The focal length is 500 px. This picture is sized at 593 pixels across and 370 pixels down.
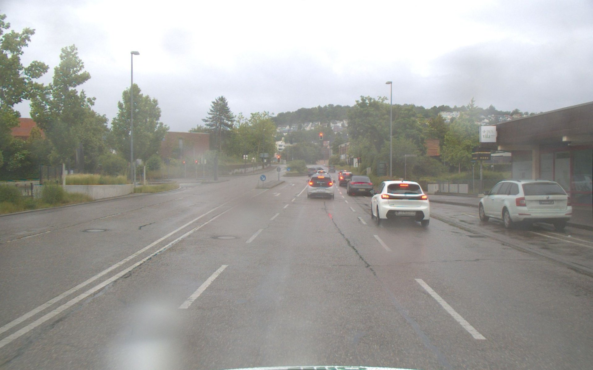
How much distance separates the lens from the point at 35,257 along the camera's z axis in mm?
9178

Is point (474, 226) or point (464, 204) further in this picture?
point (464, 204)

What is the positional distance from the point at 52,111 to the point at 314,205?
540 inches

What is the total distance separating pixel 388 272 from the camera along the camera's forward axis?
26.8 ft

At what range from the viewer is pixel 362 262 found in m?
9.12

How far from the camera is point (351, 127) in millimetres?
60112

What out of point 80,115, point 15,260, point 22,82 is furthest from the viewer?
point 80,115

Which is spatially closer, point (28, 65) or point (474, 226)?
point (474, 226)

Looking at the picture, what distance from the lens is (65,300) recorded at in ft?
20.0

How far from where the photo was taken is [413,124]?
190 ft

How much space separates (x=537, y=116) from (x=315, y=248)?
641 inches

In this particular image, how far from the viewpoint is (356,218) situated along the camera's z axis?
1792 centimetres

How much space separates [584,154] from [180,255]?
67.6 ft

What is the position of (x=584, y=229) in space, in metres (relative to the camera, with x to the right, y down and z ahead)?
(8.30, 1.32, 14.62)

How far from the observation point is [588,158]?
74.4 ft

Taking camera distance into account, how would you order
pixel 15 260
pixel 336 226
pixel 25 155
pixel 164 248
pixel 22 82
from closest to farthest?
pixel 15 260 → pixel 164 248 → pixel 336 226 → pixel 22 82 → pixel 25 155

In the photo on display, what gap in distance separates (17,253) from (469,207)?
63.9 feet

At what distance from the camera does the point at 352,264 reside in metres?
8.92

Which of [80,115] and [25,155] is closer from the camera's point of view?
[80,115]

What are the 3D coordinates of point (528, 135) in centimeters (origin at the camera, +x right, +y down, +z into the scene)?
(1061, -207, 2329)

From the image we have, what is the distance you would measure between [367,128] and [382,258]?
166 feet

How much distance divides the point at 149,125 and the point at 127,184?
22.8 ft

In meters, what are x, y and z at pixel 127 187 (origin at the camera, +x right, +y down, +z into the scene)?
(-11.63, 0.36, 33.43)
